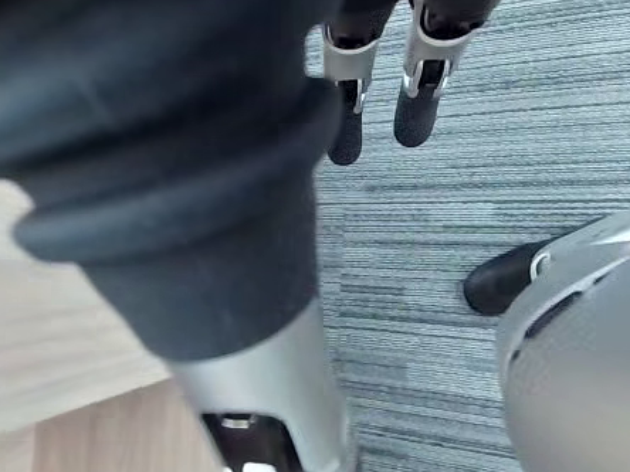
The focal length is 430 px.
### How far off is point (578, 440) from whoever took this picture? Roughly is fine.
0.16 meters.

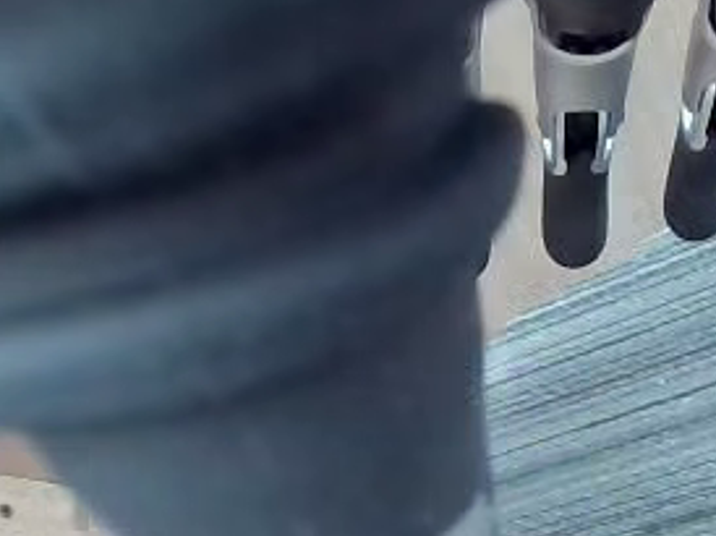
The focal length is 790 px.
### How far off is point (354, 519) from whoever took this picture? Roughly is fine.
0.06 meters.

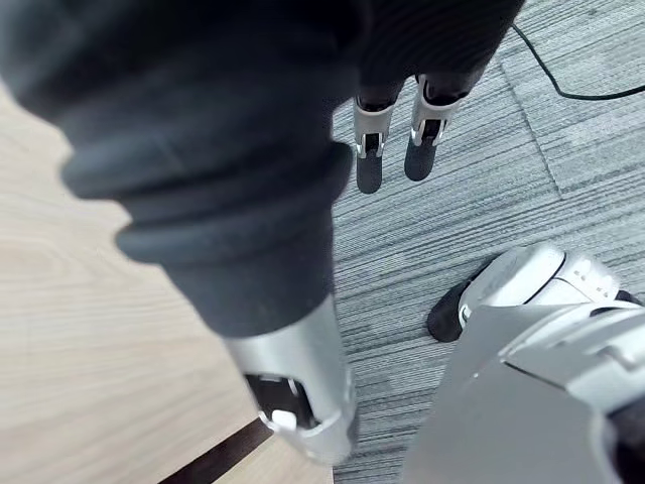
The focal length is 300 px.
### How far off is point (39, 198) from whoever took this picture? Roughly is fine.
0.29 meters.

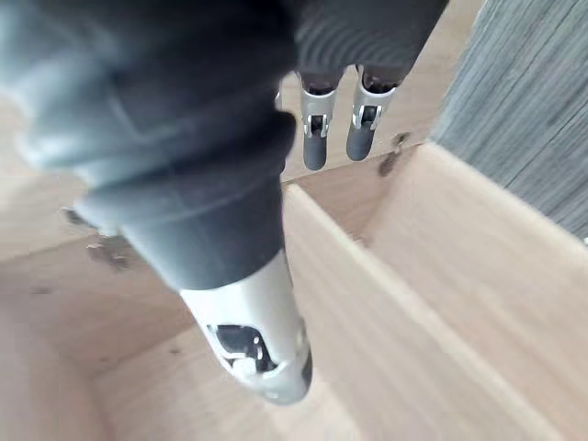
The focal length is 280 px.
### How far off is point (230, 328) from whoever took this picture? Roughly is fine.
0.07 meters.

